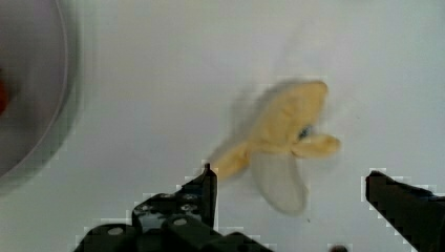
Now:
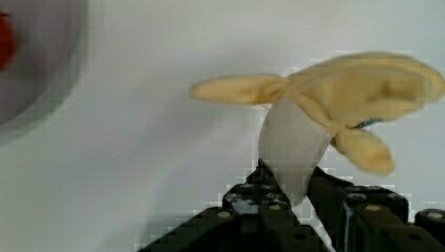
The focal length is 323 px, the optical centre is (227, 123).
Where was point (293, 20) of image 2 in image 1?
out of view
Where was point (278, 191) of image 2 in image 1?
on the gripper
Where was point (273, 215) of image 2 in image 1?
on the gripper
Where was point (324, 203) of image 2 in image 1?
on the gripper
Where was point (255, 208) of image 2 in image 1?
on the gripper
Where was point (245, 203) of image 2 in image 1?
on the gripper
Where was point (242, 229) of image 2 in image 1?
on the gripper
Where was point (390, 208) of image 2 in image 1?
on the gripper
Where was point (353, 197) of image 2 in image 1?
on the gripper
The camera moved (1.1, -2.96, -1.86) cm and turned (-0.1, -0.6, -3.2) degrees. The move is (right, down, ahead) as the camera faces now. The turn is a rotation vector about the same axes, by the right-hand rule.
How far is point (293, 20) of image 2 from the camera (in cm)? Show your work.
Same point in image 1: out of view, so can't triangulate
Depth ≈ 27.2 cm
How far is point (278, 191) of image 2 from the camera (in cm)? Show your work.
Same point in image 1: it moves with the camera, so can't triangulate
Depth ≈ 13.2 cm
